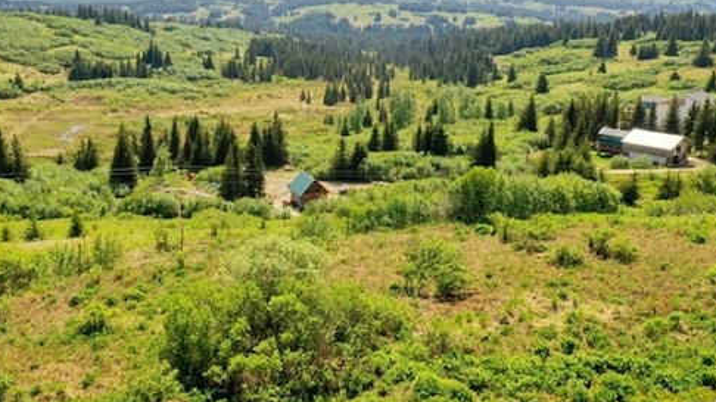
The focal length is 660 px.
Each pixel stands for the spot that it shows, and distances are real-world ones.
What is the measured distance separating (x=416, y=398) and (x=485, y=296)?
1111cm

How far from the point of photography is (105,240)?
44.4 meters

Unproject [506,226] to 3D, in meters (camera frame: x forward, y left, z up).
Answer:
(46.09, -10.03, -1.69)

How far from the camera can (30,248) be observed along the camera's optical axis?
45775mm

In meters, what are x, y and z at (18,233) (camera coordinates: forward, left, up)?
(51.78, 27.26, -2.63)

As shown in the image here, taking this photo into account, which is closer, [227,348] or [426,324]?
[227,348]

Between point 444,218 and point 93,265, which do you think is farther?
point 444,218

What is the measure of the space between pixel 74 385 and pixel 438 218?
32.4 m

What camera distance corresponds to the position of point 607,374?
26.5m

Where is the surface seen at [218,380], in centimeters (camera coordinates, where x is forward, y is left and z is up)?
(2453, 516, -665)

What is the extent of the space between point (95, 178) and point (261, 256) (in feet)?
177

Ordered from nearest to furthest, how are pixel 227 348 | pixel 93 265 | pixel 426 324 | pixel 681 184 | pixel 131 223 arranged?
pixel 227 348 → pixel 426 324 → pixel 93 265 → pixel 131 223 → pixel 681 184

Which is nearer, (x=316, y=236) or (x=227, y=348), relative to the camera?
(x=227, y=348)

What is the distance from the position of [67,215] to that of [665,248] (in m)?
50.3

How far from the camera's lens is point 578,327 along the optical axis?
1206 inches

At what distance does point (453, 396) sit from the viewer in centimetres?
2490

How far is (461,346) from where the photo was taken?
28519 millimetres

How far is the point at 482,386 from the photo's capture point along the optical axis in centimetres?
2595

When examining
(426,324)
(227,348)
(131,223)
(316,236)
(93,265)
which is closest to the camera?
(227,348)

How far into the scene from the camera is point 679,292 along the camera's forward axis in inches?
1368

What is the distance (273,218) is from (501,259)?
2766 centimetres

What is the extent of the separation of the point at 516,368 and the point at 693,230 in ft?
80.0

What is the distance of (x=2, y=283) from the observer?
3459 cm
